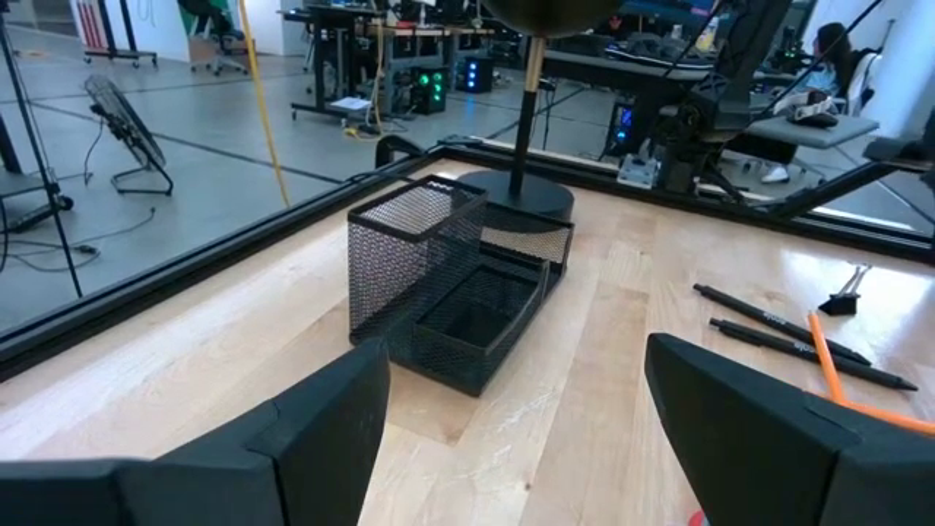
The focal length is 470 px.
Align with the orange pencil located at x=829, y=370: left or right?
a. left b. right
b

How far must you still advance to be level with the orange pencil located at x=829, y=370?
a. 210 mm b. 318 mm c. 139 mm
a

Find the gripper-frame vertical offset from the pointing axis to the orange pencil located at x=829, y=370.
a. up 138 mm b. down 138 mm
b

